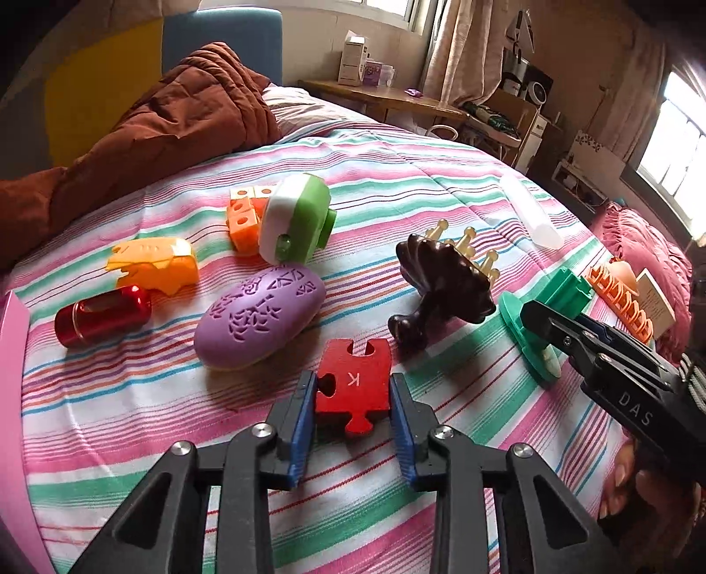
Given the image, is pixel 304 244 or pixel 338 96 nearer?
pixel 304 244

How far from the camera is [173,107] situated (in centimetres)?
22.6

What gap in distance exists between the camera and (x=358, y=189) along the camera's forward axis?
0.816ft

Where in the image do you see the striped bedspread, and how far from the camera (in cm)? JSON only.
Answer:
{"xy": [397, 186], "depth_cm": 26.9}

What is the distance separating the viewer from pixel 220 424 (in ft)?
0.345

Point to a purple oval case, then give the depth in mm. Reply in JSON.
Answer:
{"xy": [260, 316], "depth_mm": 116}

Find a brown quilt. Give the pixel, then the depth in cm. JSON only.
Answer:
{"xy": [155, 124], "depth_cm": 20.1}

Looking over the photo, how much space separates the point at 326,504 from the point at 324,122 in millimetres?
465

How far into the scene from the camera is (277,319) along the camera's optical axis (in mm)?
119

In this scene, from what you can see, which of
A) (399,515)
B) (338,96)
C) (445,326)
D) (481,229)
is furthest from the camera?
(338,96)

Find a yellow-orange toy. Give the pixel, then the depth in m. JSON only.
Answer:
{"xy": [155, 265], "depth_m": 0.126}

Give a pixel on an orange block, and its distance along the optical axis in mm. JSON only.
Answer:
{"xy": [245, 221], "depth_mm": 170}

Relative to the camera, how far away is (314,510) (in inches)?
3.49

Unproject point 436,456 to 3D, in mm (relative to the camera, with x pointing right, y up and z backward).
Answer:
(25, -43, -68)

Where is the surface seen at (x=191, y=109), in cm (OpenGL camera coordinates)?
(-20.7, 25.9, -23.5)

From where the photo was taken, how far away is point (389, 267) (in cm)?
18.8

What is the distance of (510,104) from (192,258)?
6.978ft

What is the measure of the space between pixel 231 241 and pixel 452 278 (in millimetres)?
148

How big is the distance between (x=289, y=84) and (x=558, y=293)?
3.950 feet

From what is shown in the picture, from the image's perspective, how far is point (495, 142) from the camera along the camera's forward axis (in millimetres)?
1392

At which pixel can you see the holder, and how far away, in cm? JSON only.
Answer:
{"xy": [563, 290], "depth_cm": 12.3}

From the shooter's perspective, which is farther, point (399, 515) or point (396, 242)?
point (396, 242)

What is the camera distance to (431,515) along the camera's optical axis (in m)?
0.091
